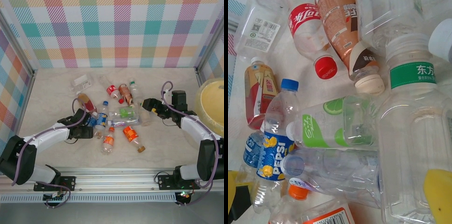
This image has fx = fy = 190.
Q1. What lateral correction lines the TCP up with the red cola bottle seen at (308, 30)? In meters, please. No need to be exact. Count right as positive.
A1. -0.03

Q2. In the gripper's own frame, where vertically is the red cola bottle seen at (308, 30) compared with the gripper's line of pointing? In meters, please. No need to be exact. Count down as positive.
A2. -0.05

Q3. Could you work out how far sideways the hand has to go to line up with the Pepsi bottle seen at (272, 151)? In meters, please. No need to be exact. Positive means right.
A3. -0.09

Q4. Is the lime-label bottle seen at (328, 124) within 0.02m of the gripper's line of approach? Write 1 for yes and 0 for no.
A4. 0

